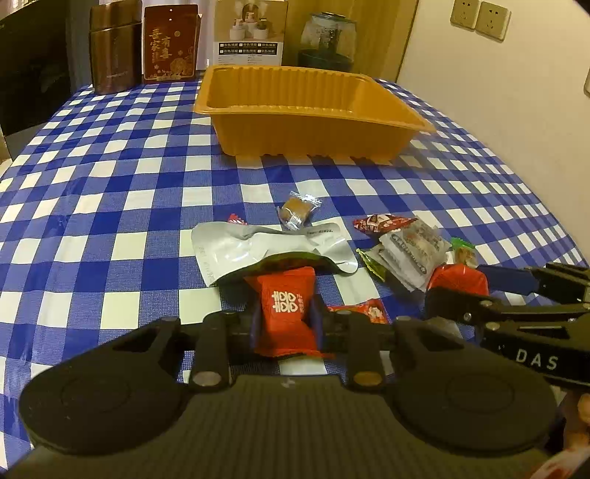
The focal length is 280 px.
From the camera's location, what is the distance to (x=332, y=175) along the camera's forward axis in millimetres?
290

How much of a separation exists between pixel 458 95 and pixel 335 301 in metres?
0.629

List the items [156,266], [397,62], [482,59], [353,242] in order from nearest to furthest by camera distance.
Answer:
[156,266]
[353,242]
[482,59]
[397,62]

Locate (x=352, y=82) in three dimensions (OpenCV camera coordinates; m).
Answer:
(0.111, -0.257, 0.411)

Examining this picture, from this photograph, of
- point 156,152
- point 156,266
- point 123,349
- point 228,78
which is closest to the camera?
point 123,349

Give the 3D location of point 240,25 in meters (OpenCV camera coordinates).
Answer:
(-0.087, -0.378, 0.393)

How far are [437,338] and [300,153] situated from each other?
26.5 centimetres

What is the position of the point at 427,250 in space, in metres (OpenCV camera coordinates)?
(0.102, 0.013, 0.182)

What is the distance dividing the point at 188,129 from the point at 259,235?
0.228m

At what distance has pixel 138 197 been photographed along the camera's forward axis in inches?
8.93

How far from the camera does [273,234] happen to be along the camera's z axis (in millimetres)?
188

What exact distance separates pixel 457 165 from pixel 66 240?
0.513 m

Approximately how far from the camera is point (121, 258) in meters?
0.179

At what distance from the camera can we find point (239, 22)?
1.269 ft

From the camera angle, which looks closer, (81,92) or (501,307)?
(501,307)

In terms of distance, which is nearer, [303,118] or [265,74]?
[303,118]

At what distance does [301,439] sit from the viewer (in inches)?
1.67

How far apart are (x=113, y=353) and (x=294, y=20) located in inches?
27.77

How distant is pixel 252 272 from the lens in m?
0.168

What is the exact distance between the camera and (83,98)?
398mm

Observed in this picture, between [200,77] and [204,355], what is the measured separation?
590 millimetres

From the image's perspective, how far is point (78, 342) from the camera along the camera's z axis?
12.7 centimetres

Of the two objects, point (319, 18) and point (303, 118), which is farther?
point (319, 18)
